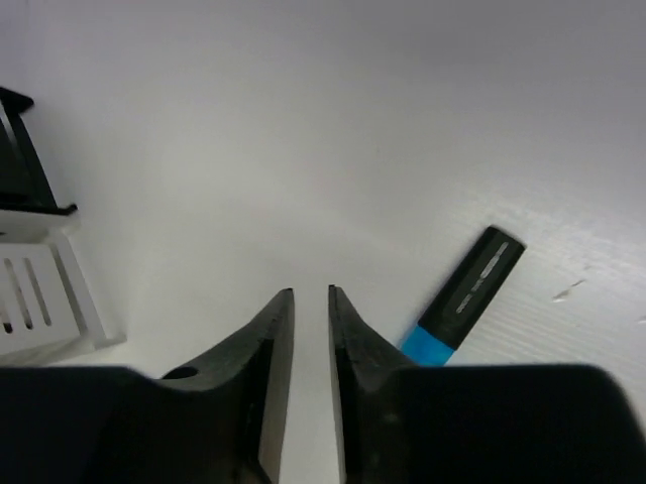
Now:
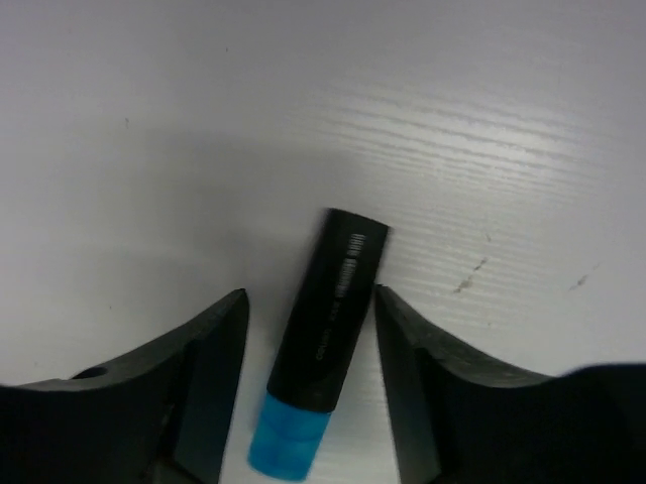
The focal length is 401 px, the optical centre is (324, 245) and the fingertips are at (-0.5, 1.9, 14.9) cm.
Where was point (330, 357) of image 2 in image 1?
[466, 312]
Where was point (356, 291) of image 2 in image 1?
[494, 278]
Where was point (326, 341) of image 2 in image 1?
[466, 301]
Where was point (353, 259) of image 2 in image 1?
[498, 256]
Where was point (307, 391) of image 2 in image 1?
[444, 329]
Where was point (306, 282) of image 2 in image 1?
[462, 265]
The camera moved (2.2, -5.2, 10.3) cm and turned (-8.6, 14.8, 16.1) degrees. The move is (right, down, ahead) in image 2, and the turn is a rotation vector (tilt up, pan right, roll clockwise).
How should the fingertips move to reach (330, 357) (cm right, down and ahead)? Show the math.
Same point in image 1: (466, 312)
Lens distortion: small
With the camera's turn undone = (466, 312) rotated by (8.6, -14.8, -16.1) degrees = (361, 224)
Disparity in y = 224 - 357 = -133 px
Pixels from centre = 224 - 245 = -21 px
Depth = (focal length × move down - pixels from centre × move ahead) / disparity = (401 × (-5.2) - (-21) × 10.3) / (-133) = (-2085.2 - (-216.3)) / (-133) = -1868.9 / (-133) = 14.1 cm
Right of the camera = (x - centre x) × depth / focal length = (330 - 324) × 14.1 / 401 = 0.2 cm
Down from the camera = (y - centre y) × depth / focal length = (357 - 245) × 14.1 / 401 = 3.9 cm
From the fingertips = (right, down, depth) - fingertips = (0.2, 3.9, 14.1) - (-0.5, 1.9, 14.9) = (0.7, 2.0, -0.8) cm
Between the fingers? yes
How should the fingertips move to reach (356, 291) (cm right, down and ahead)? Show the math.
Same point in image 1: (494, 278)
Lens distortion: small
With the camera's turn undone = (494, 278) rotated by (8.6, -14.8, -16.1) degrees = (377, 187)
Disparity in y = 187 - 291 = -104 px
Pixels from centre = 187 - 245 = -58 px
Depth = (focal length × move down - pixels from centre × move ahead) / disparity = (401 × (-5.2) - (-58) × 10.3) / (-104) = (-2085.2 - (-597.4)) / (-104) = -1487.8 / (-104) = 14.3 cm
Right of the camera = (x - centre x) × depth / focal length = (356 - 324) × 14.3 / 401 = 1.1 cm
Down from the camera = (y - centre y) × depth / focal length = (291 - 245) × 14.3 / 401 = 1.6 cm
From the fingertips = (right, down, depth) - fingertips = (1.1, 1.6, 14.3) - (-0.5, 1.9, 14.9) = (1.6, -0.3, -0.6) cm
Between the fingers? yes
